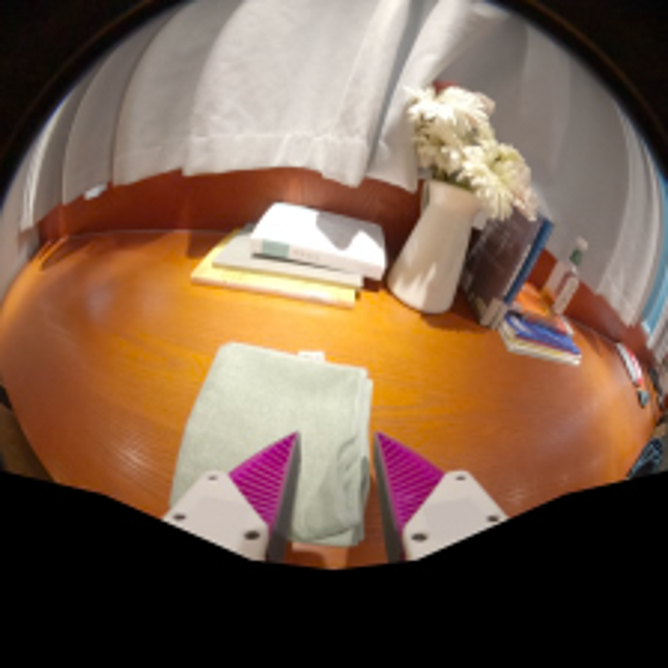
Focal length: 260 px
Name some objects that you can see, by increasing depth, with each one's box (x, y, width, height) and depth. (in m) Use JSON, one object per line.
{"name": "light green folded cloth", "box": [170, 343, 203, 203], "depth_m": 0.259}
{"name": "dark blue book", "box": [504, 218, 51, 89], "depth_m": 0.291}
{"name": "yellow book", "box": [191, 230, 164, 77], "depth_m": 0.383}
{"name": "white vase", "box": [388, 182, 92, 131], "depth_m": 0.397}
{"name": "small book stack", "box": [191, 203, 197, 104], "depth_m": 0.403}
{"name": "thick white book", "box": [250, 203, 138, 77], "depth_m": 0.410}
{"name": "gray book", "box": [212, 224, 152, 65], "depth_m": 0.415}
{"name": "dark blue book", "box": [504, 313, 78, 42], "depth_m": 0.416}
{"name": "small book stack", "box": [498, 283, 84, 84], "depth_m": 0.421}

